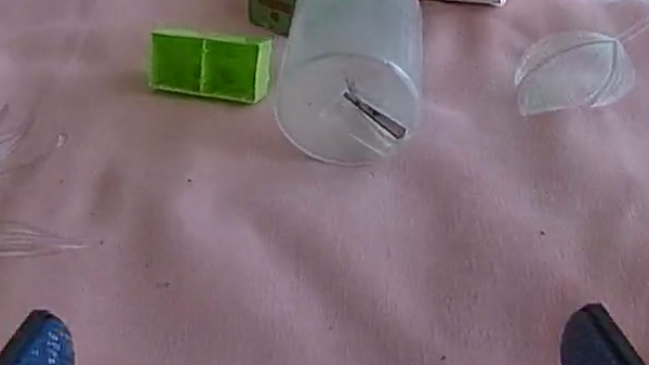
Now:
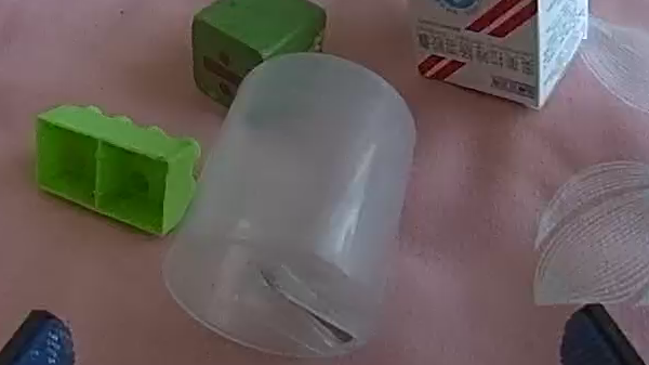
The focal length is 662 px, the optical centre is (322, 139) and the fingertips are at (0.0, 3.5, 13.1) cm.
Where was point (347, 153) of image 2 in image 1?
[393, 14]
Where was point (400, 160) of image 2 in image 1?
[418, 35]
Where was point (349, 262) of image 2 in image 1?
[400, 75]
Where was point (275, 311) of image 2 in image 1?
[352, 124]
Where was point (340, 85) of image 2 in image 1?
out of view
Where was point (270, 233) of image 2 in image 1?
[349, 60]
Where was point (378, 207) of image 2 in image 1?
[413, 55]
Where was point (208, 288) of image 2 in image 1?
[307, 112]
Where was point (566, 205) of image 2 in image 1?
[531, 61]
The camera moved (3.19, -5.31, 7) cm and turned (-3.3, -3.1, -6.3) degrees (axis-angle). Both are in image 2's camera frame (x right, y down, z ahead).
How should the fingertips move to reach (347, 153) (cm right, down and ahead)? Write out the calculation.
In image 1: (393, 14)
Lens distortion: small
Corrected for the turn = (393, 14) rotated by (3.3, 3.1, 6.3) degrees = (446, -16)
Disparity in y = -16 - 153 = -169 px
Pixels from centre = -16 - 139 = -155 px
Depth = (focal length · move down - pixels from centre · move ahead) / disparity = (662 · (-5.31) - (-155) · 7) / (-169) = (-3515.22 - (-1085)) / (-169) = -2430.22 / (-169) = 14.4 cm
Right of the camera = (x - centre x) · depth / focal length = (347 - 322) · 14.4 / 662 = 0.5 cm
Down from the camera = (y - centre y) · depth / focal length = (153 - 139) · 14.4 / 662 = 0.3 cm
Offset = (right, down, depth) - fingertips = (0.5, 0.3, 14.4) - (0.0, 3.5, 13.1) = (0.5, -3.2, 1.3) cm
Between the fingers? no
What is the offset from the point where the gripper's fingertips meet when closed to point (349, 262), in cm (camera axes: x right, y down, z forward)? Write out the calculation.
In image 1: (400, 75)
Lens distortion: small
Corrected for the turn = (400, 75) rotated by (3.3, 3.1, 6.3) degrees = (446, 47)
Disparity in y = 47 - 262 = -215 px
Pixels from centre = 47 - 139 = -92 px
Depth = (focal length · move down - pixels from centre · move ahead) / disparity = (662 · (-5.31) - (-92) · 7) / (-215) = (-3515.22 - (-644)) / (-215) = -2871.22 / (-215) = 13.4 cm
Right of the camera = (x - centre x) · depth / focal length = (349 - 322) · 13.4 / 662 = 0.5 cm
Down from the camera = (y - centre y) · depth / focal length = (262 - 139) · 13.4 / 662 = 2.5 cm
Offset = (right, down, depth) - fingertips = (0.5, 2.5, 13.4) - (0.0, 3.5, 13.1) = (0.5, -1.0, 0.3) cm
Between the fingers? maybe
